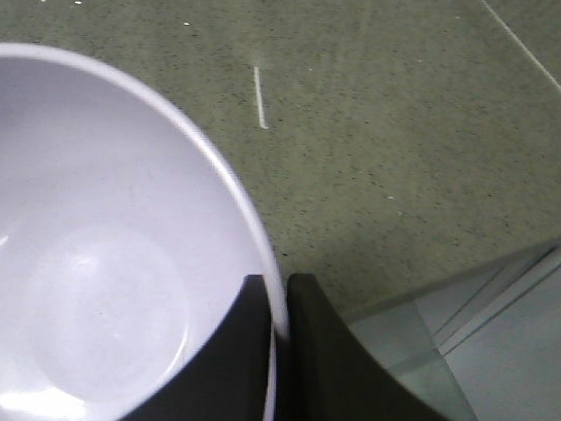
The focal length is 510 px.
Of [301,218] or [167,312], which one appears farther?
[301,218]

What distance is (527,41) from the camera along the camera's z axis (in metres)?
0.583

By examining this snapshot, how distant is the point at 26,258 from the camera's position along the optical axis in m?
0.170

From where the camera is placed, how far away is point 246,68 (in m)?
0.566

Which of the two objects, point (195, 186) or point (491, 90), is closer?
point (195, 186)

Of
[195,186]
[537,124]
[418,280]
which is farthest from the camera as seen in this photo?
[537,124]

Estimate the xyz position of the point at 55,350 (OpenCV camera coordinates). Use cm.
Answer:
(-7.2, 4.5, 16.7)

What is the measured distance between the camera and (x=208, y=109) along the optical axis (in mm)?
536

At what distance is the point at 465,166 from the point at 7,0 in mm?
579

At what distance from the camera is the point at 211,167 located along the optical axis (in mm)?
125

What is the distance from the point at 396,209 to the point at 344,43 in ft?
0.740

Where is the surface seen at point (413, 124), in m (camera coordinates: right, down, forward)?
(0.137, -0.089, 0.523)

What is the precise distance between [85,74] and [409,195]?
389 mm

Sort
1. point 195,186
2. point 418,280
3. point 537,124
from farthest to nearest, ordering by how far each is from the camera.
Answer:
point 537,124 > point 418,280 > point 195,186

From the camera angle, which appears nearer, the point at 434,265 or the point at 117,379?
the point at 117,379

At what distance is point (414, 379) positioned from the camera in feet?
3.896

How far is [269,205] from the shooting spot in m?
0.476

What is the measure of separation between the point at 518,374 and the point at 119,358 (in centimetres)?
80.0

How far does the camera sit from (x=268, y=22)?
0.606m

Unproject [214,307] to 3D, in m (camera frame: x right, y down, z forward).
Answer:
(-0.020, 0.029, 0.157)

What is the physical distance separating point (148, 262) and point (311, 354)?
0.097m

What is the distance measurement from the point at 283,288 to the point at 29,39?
603 mm

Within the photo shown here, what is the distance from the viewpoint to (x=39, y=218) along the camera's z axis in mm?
169
